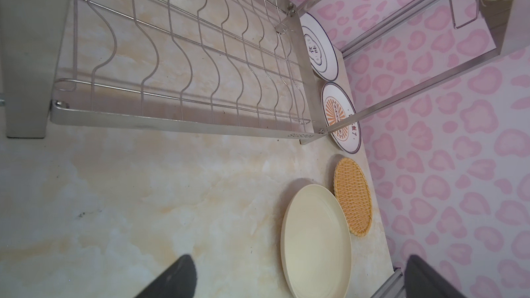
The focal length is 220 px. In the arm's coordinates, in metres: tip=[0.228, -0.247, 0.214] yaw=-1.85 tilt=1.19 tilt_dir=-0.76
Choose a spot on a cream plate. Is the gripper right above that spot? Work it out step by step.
Cream plate: pixel (316, 246)
Where the gripper would land: (132, 273)
Offset right in the picture ≈ 0.286 m
Offset up in the picture ≈ 0.038 m
Picture right, in the arm's axes = (cos(yaw), sin(yaw)) = (cos(-1.85), sin(-1.85)) = (-0.276, -0.961)
Picture up, in the arm's axes = (-sin(yaw), cos(yaw)) = (0.961, -0.276)
Move = offset right · picture right + offset up · picture up = 0.286 · (-0.276, -0.961) + 0.038 · (0.961, -0.276) = (-0.042, -0.285) m
Goal = tip + move = (0.228, -0.247) + (-0.042, -0.285) = (0.186, -0.532) m
Distance to move = √((-0.042)² + (-0.285)²) = 0.288 m
Lined up (within 0.02 m)? 0.288 ≥ 0.02, so no
